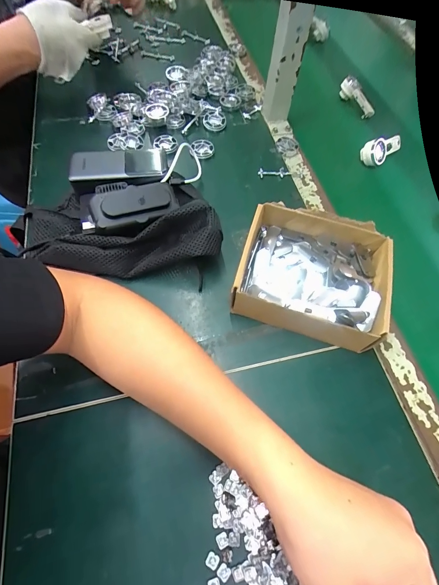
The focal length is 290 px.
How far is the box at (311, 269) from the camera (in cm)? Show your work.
Edges: (241, 254), (391, 299)
Actual span ≈ 19.1 cm
Apparent span = √((391 - 241)² + (299 - 254)²) = 157 px
Depth = focal length · actual span / apparent span = 290 · 19.1 / 157 = 35.3 cm
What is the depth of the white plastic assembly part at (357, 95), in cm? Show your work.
Edges: (346, 76), (369, 118)
Actual span ≈ 9.5 cm
Apparent span = √((369 - 346)² + (118 - 76)²) = 48 px
Depth = focal length · actual span / apparent span = 290 · 9.5 / 48 = 57.4 cm
